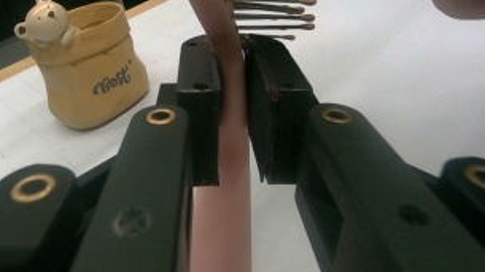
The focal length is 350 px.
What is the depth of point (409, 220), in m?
0.050
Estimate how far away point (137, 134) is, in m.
0.069
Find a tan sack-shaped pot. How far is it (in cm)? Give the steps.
Location: (91, 66)
Edges: (63, 6), (112, 117)
Size in the image = √((112 − 63)² + (117 − 6)²) = 121 px
Real size ≈ 9.0 cm
Distance = focal length × real size / size in the image = 350 × 9.0 / 121 = 26.0 cm
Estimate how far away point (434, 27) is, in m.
0.301
